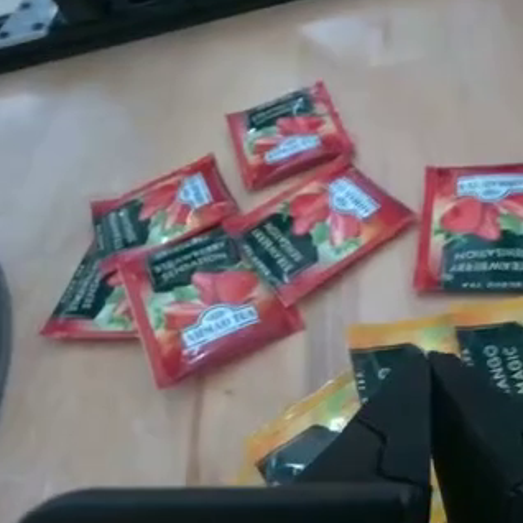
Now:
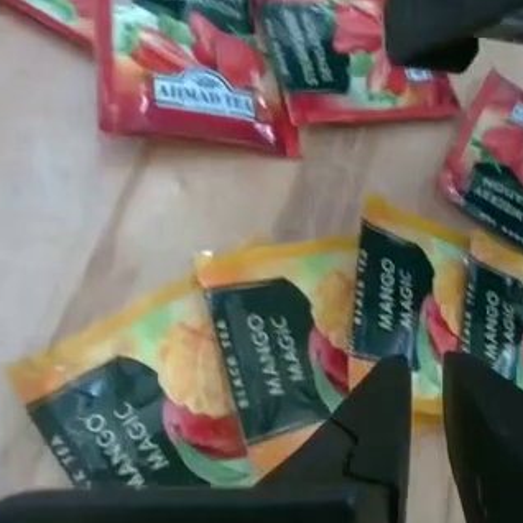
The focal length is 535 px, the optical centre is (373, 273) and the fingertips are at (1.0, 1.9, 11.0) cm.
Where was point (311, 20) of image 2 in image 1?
[273, 226]
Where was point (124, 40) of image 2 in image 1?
[156, 320]
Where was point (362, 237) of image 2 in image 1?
[354, 363]
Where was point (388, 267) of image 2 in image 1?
[386, 373]
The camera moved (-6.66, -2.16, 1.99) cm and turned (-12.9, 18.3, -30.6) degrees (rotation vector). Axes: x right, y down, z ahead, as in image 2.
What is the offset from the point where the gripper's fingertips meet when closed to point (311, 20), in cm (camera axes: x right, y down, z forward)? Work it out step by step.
Same point in image 1: (273, 226)
Lens distortion: small
With the camera's turn undone = (273, 226) rotated by (12.9, -18.3, 30.6) degrees = (156, -11)
Disparity in x = 156 − 311 = -155 px
Pixels from centre = 156 − 373 = -217 px
Depth = (focal length × move right − pixels from centre × move ahead) / disparity = (535 × (-6.66) − (-217) × 1.99) / (-155) = (-3563.1 − (-431.83)) / (-155) = -3131.27 / (-155) = 20.2 cm
Right of the camera = (x − centre x) × depth / focal length = (311 − 373) × 20.2 / 535 = -2.3 cm
Down from the camera = (y − centre y) × depth / focal length = (20 − 273) × 20.2 / 535 = -9.6 cm
Offset = (right, down, depth) − fingertips = (-2.3, -9.6, 20.2) − (1.0, 1.9, 11.0) = (-3.3, -11.5, 9.2) cm
Between the fingers? no
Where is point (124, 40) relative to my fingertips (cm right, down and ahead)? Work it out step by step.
Same point in image 1: (156, 320)
Lens distortion: small
With the camera's turn undone = (156, 320) rotated by (12.9, -18.3, 30.6) degrees = (-42, 0)
Disparity in x = -42 − 124 = -166 px
Pixels from centre = -42 − 373 = -415 px
Depth = (focal length × move right − pixels from centre × move ahead) / disparity = (535 × (-6.66) − (-415) × 1.99) / (-166) = (-3563.1 − (-825.85)) / (-166) = -2737.25 / (-166) = 16.5 cm
Right of the camera = (x − centre x) × depth / focal length = (124 − 373) × 16.5 / 535 = -7.7 cm
Down from the camera = (y − centre y) × depth / focal length = (40 − 273) × 16.5 / 535 = -7.2 cm
Offset = (right, down, depth) − fingertips = (-7.7, -7.2, 16.5) − (1.0, 1.9, 11.0) = (-8.7, -9.1, 5.5) cm
Between the fingers? no
